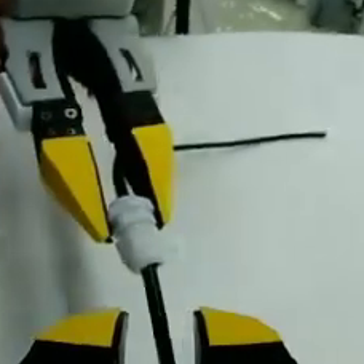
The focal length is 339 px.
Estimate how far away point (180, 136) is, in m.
0.399
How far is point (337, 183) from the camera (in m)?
0.342
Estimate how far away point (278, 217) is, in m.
0.303
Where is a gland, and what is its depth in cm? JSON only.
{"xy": [138, 225], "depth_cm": 13.8}
